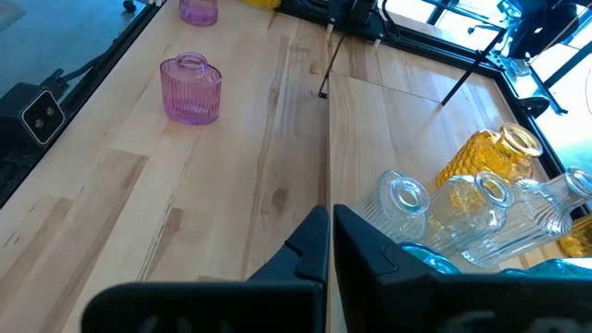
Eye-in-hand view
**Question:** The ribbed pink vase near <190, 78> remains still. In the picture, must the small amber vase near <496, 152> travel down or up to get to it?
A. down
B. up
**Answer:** B

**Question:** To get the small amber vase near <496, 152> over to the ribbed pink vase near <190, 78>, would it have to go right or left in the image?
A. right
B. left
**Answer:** B

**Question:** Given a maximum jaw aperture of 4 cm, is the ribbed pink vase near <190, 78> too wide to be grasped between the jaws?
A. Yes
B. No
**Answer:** A

